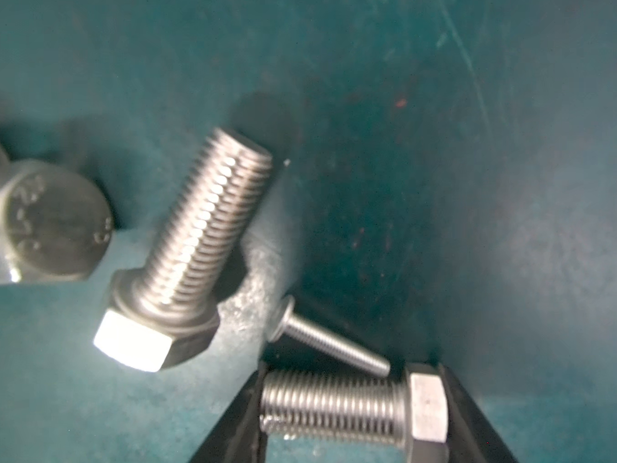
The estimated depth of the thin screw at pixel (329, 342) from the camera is 9 cm.
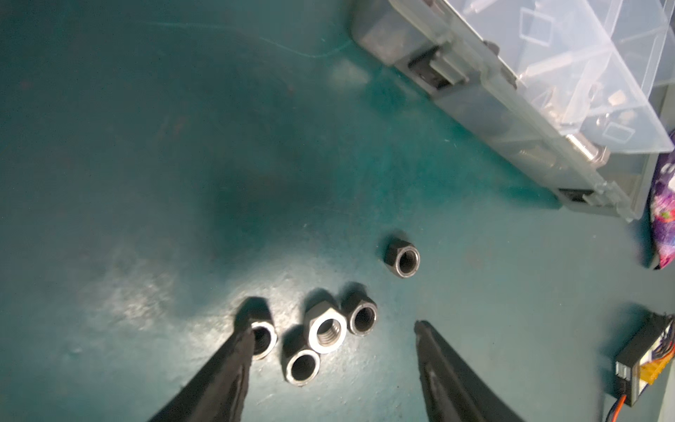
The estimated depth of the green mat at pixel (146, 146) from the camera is 11 cm.
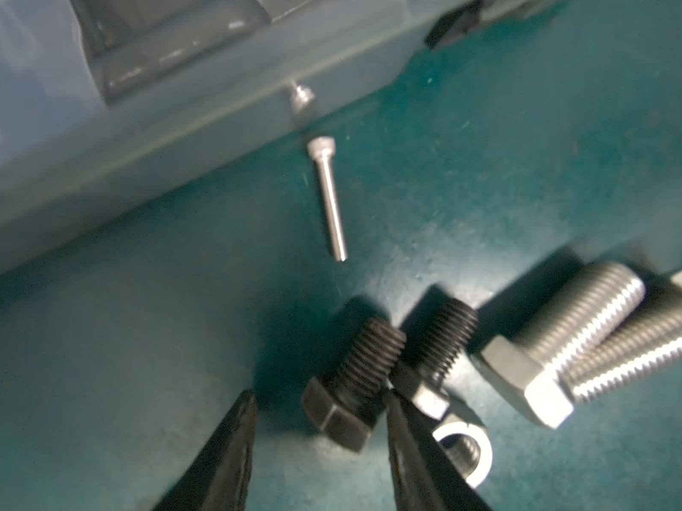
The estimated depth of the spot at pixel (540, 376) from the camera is 8 cm.
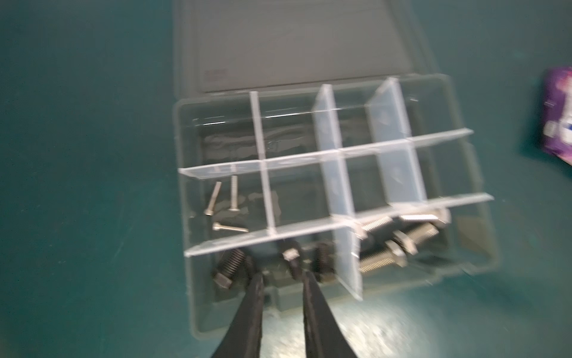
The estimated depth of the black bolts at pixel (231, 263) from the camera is 20 cm.
